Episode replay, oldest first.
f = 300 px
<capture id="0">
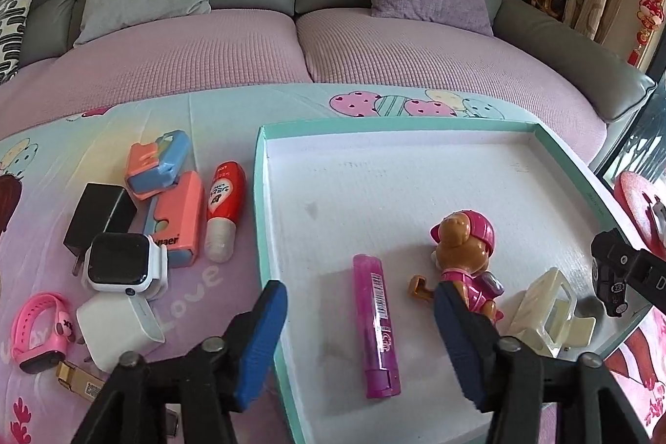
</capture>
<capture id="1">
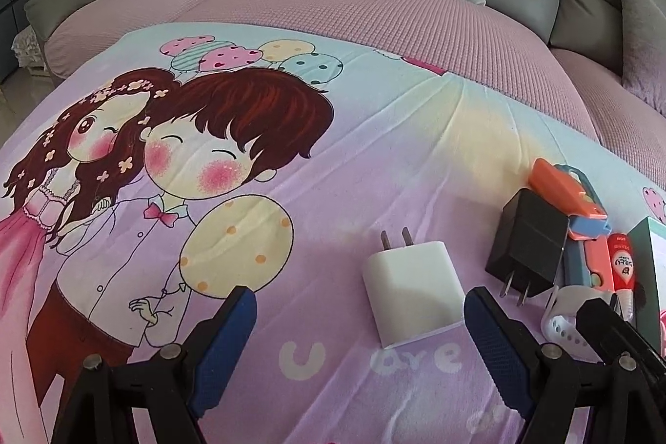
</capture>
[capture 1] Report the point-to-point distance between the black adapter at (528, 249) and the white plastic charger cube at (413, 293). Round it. 7 cm
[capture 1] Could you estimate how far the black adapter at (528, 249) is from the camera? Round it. 14 cm
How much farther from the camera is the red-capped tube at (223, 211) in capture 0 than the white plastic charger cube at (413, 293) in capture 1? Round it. 5 cm
